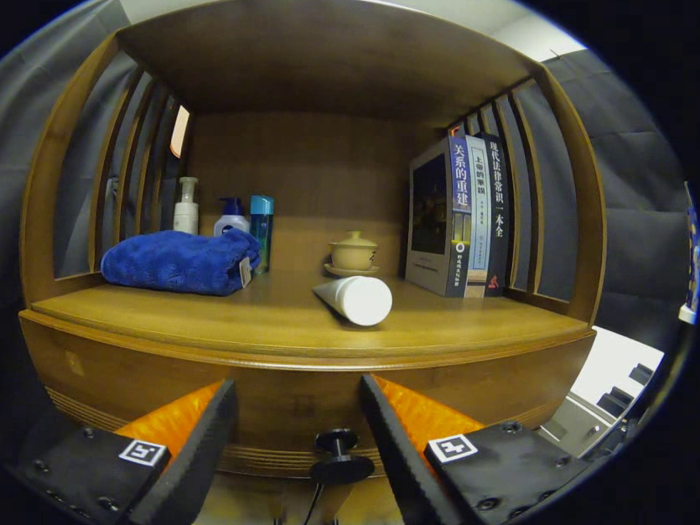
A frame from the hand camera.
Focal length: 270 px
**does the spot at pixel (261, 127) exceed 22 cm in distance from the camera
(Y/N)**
Y

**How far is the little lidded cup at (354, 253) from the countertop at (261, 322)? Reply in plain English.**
Taking depth into account, the little lidded cup at (354, 253) and the countertop at (261, 322) are 26.8 cm apart.

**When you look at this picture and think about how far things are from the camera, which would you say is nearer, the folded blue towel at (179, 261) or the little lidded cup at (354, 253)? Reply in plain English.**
In the depth comparison of the folded blue towel at (179, 261) and the little lidded cup at (354, 253), the closer one is the folded blue towel.

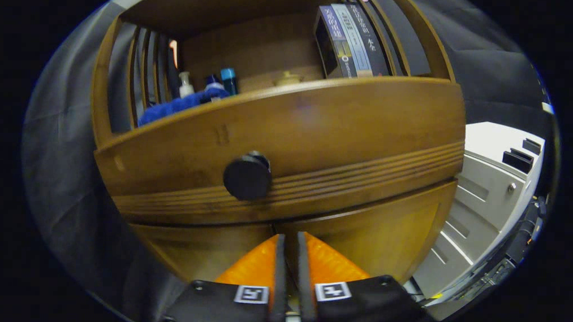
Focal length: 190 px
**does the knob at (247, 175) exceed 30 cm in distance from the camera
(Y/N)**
N

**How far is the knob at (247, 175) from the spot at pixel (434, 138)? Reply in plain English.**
Taking depth into account, the knob at (247, 175) and the spot at pixel (434, 138) are 20.9 cm apart.

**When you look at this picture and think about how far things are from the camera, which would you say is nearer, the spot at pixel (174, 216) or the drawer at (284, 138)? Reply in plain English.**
In the depth comparison of the spot at pixel (174, 216) and the drawer at (284, 138), the closer one is the drawer at (284, 138).

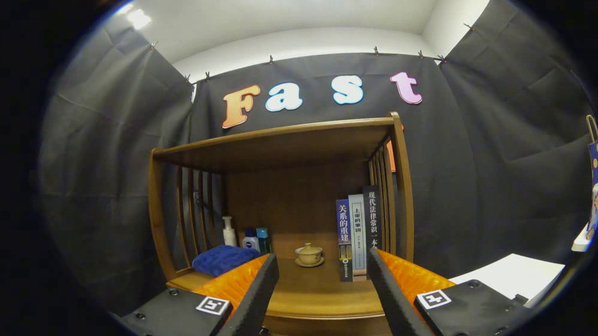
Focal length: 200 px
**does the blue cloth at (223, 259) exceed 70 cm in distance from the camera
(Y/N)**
N

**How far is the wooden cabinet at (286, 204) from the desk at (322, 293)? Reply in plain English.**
Taking depth into account, the wooden cabinet at (286, 204) and the desk at (322, 293) are 40.1 cm apart.

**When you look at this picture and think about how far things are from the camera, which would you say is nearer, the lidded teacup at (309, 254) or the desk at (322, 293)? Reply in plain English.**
In the depth comparison of the lidded teacup at (309, 254) and the desk at (322, 293), the closer one is the desk.

